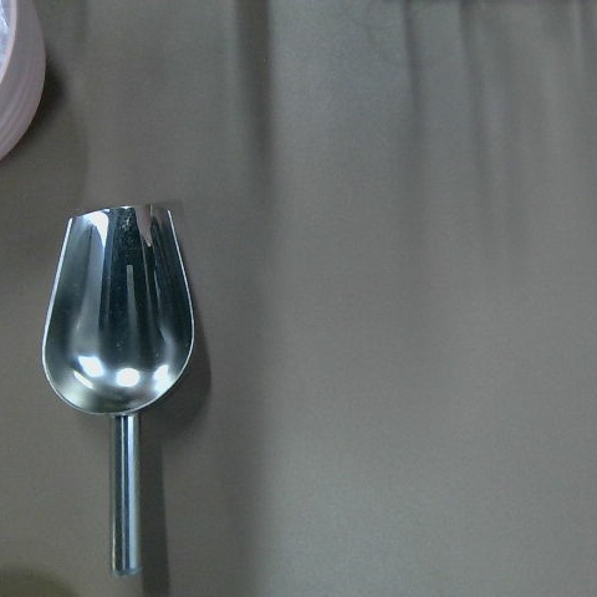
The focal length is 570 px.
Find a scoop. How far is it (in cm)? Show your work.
Location: (120, 317)
Edge pixels: (45, 370), (162, 396)
Span in the image = √((162 - 45)² + (396 - 370)²) = 120 px
Real span ≈ 7.5 cm
Depth = focal length × real span / span in the image = 570 × 7.5 / 120 = 35.6 cm
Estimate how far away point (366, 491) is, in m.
0.40
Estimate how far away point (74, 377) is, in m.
0.36
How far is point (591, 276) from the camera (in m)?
0.41
